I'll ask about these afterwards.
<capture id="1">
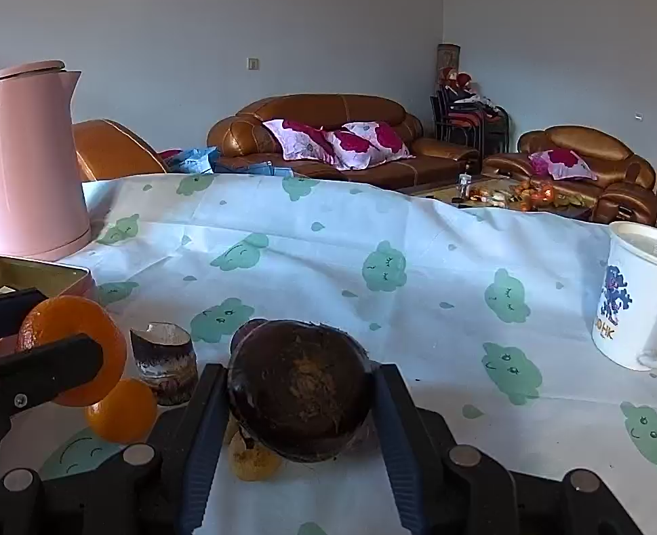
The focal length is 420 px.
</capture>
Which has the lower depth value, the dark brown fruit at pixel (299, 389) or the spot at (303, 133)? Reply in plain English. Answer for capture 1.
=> The nearer one is the dark brown fruit at pixel (299, 389).
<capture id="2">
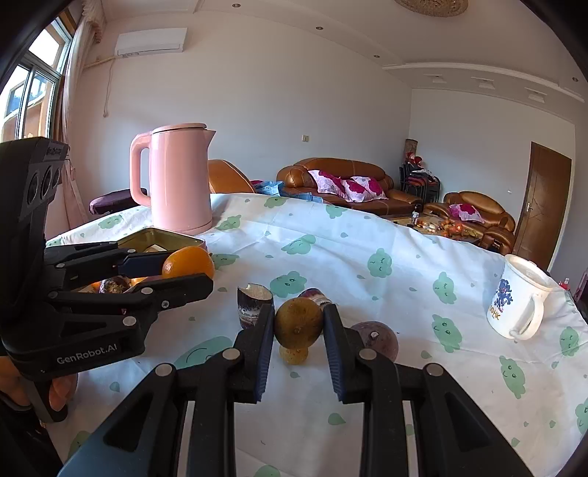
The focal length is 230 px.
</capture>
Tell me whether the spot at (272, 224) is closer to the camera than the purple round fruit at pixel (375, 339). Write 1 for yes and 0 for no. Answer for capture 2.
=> 0
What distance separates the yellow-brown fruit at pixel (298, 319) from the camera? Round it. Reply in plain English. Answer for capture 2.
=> The yellow-brown fruit at pixel (298, 319) sits about 0.1 metres away.
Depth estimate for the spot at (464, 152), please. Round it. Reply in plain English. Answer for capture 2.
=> 2.9 metres.
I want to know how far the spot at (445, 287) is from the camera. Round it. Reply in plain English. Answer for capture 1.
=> The camera is 0.4 metres from the spot at (445, 287).
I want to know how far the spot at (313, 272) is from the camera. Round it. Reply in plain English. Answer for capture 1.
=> 0.4 metres from the camera.
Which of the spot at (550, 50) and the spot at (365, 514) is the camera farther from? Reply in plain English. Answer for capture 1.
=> The spot at (550, 50) lies farther out.
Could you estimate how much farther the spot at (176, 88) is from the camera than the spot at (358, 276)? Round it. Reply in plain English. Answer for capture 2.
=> That's about 1.4 metres.
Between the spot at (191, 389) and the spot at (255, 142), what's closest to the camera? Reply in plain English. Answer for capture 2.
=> The spot at (191, 389) is nearer.
